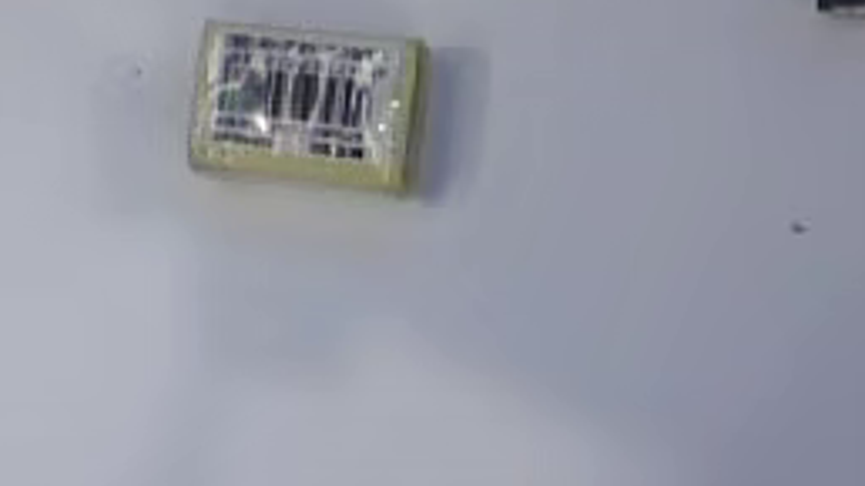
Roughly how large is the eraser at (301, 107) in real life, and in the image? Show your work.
Physical size ≈ 3.3 cm
Opposite edges: (194, 97), (424, 119)
Size in the image = sqrt((424 - 194)^2 + (119 - 97)^2) = 231 px
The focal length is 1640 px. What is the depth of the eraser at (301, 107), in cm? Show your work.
Depth = focal length * physical size / size in the image = 1640 * 3.3 / 231 = 23.4 cm
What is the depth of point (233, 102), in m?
0.232
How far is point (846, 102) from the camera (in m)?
0.224
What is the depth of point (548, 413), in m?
0.231
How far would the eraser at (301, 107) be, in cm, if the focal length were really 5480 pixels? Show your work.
Depth = focal length * physical size / size in the image = 5480 * 3.3 / 231 = 78.3 cm
